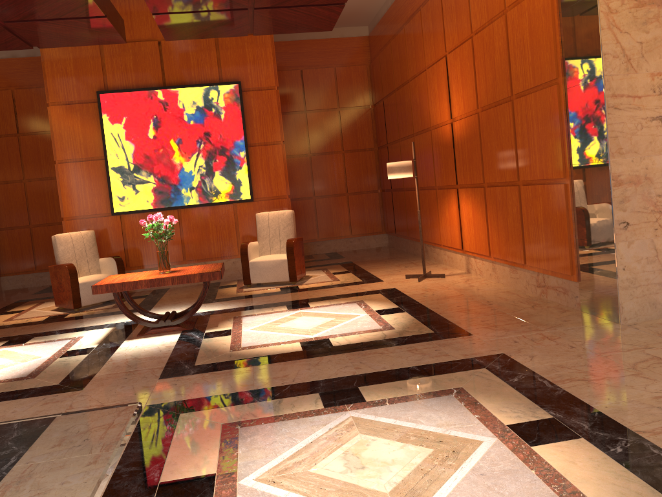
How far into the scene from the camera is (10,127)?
32.5ft

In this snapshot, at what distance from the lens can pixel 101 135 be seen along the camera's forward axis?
7996 mm

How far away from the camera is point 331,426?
2.88 meters

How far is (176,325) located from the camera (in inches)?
215

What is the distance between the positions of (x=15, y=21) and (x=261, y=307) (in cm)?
402

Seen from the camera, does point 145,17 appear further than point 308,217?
No

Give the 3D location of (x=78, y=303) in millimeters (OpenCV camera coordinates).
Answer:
(-3112, 964, 7062)

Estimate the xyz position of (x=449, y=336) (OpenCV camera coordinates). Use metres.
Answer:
(0.89, 0.83, 4.30)

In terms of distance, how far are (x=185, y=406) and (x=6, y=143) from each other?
27.8 ft

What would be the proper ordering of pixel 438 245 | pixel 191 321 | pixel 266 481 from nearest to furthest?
pixel 266 481 < pixel 191 321 < pixel 438 245

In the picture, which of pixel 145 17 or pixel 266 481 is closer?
pixel 266 481

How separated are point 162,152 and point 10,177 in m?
3.67

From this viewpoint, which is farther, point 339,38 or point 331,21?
point 339,38

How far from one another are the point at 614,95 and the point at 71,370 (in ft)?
14.8

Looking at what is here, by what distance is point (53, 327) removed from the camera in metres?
6.20

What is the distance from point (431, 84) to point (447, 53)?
66 cm

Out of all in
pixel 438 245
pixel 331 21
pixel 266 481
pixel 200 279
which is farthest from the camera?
pixel 438 245

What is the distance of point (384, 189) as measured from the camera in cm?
1063

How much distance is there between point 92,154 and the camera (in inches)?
317

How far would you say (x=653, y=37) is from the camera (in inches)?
162

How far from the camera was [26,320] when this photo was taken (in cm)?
680

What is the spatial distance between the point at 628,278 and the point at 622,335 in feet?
1.58

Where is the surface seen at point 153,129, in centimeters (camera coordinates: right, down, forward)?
(-251, -136, 811)
